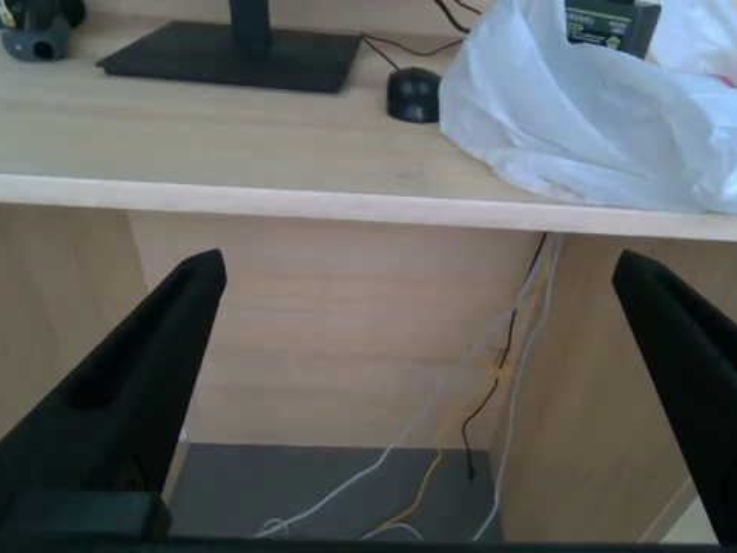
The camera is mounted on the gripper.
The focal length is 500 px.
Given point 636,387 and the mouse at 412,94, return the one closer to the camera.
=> mouse at 412,94
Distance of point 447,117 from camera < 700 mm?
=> Yes.
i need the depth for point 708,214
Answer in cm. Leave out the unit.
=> 30.3
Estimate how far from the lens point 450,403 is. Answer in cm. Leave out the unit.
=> 110.6
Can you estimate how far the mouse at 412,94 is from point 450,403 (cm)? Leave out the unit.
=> 82.5
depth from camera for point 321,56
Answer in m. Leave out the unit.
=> 0.536
